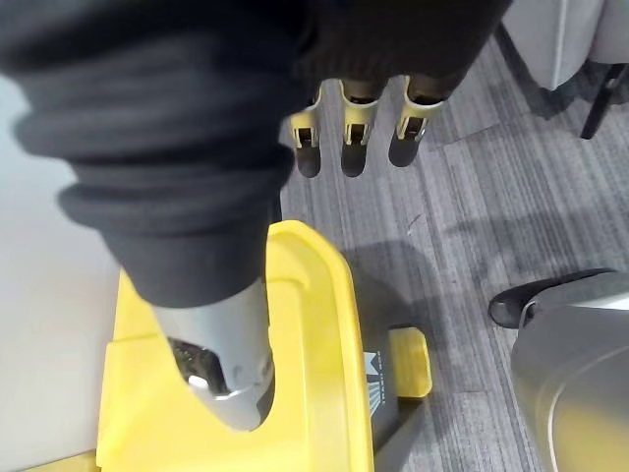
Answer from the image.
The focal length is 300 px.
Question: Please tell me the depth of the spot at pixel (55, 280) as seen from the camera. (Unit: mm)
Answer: It's about 359 millimetres away.

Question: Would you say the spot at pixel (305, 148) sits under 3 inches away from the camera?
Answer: No

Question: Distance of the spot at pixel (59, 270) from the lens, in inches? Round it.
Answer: Depth: 14 inches.

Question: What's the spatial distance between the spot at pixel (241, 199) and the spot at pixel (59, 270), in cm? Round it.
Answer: It's about 43 centimetres.

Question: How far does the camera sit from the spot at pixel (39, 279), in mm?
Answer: Maybe 347 millimetres.

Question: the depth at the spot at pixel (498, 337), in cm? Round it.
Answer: It's 51 centimetres away.

